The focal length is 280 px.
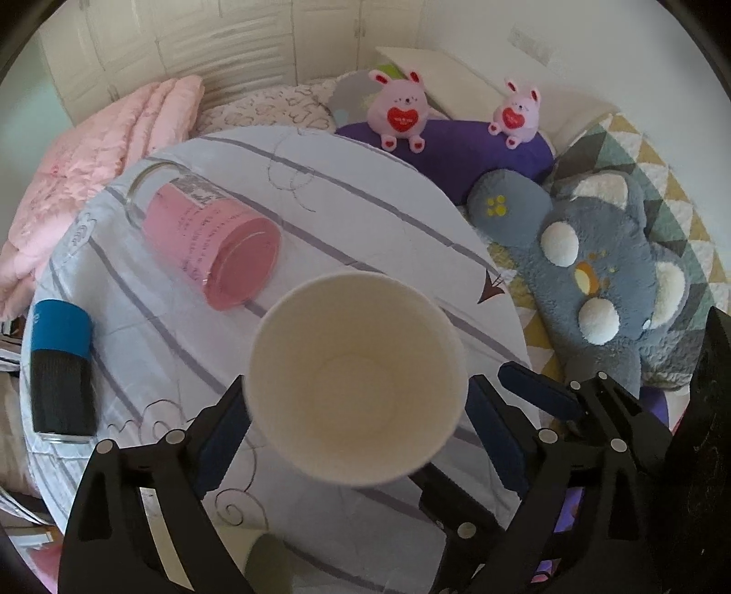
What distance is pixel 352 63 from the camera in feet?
4.311

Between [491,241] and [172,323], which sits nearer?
[172,323]

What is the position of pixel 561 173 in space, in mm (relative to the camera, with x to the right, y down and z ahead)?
(527, -332, 541)

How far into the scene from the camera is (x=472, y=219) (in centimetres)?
61.0

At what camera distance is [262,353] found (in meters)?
0.087

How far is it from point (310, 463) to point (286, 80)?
6.335ft

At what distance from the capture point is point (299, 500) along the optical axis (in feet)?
0.449

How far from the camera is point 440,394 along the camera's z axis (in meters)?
0.086

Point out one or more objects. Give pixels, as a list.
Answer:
- paper cup (357, 389)

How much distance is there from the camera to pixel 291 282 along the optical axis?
0.195 meters

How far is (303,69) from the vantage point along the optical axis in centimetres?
126.9

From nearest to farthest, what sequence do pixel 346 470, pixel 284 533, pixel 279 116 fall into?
pixel 346 470 → pixel 284 533 → pixel 279 116

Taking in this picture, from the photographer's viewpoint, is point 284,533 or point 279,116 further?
point 279,116

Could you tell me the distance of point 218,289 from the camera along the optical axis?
0.497 ft

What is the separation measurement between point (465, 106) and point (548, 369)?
2.831ft

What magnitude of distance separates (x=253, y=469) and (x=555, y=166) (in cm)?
84.4

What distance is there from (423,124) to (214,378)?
52.1 centimetres

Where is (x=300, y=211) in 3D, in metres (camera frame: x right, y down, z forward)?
(-0.048, -0.073, 0.219)
